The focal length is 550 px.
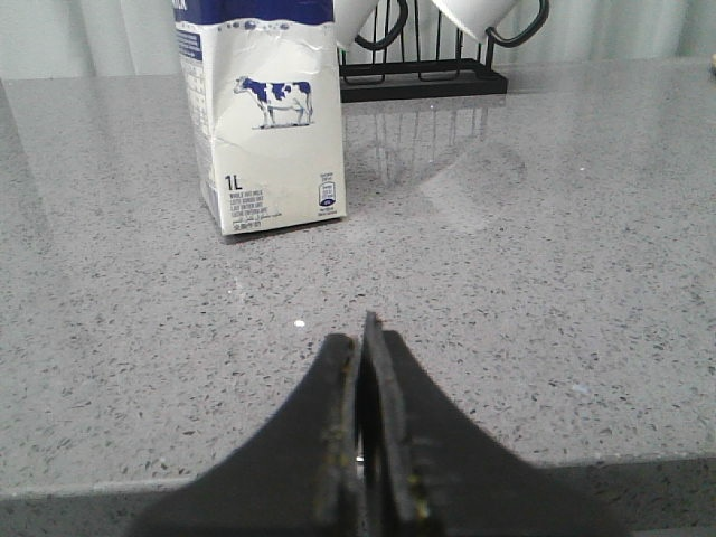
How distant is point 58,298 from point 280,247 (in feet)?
0.361

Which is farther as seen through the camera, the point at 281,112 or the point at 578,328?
the point at 281,112

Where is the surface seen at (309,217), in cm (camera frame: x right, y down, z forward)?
(-2.9, -1.5, 31.9)

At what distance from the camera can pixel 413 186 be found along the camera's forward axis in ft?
1.238

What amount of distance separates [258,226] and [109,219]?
0.342 feet

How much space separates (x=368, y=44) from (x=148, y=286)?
15.24 inches

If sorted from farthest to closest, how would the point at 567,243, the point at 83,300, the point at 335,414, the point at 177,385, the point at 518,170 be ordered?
the point at 518,170, the point at 567,243, the point at 83,300, the point at 177,385, the point at 335,414

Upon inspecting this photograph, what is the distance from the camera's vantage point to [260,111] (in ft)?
0.921

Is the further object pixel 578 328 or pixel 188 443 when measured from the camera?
pixel 578 328

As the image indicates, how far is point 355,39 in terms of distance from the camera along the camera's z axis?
21.97 inches

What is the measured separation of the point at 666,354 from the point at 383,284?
0.401ft

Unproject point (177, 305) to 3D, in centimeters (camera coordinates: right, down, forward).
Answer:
(-8.5, 2.9, 25.7)

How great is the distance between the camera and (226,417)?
0.195m

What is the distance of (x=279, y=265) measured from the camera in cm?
28.6

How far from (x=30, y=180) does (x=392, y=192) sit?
0.873 ft

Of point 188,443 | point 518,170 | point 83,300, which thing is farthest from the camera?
point 518,170

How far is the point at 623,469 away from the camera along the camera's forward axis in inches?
6.86

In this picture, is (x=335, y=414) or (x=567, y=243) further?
(x=567, y=243)

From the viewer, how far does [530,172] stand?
39.2 cm

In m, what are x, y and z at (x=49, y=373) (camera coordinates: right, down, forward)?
(-0.122, 0.051, 0.218)

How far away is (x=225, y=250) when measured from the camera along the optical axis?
11.96 inches

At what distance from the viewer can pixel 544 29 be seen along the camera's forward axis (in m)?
0.748

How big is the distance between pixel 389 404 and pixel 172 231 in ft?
0.878
